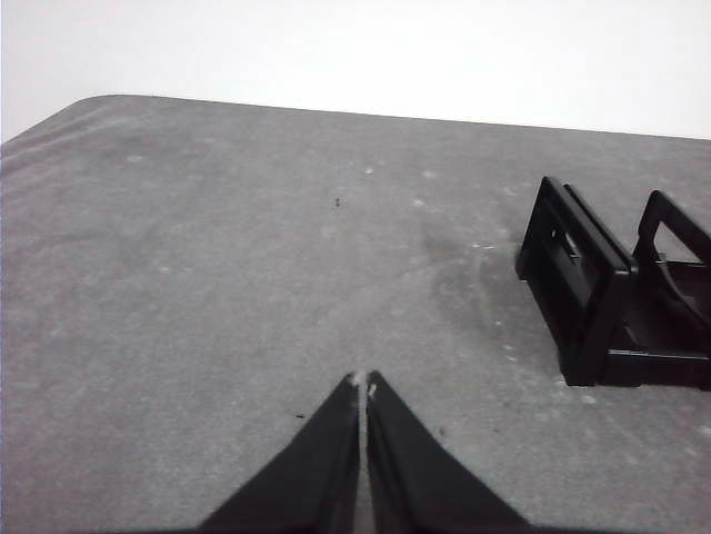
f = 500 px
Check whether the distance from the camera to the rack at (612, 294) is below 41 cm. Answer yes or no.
Yes

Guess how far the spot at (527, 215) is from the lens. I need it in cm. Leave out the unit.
48

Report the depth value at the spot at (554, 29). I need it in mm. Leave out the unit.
652

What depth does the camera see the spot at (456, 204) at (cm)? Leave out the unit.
49

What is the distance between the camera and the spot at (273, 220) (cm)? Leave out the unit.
43

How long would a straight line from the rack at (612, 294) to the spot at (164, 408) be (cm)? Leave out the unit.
24

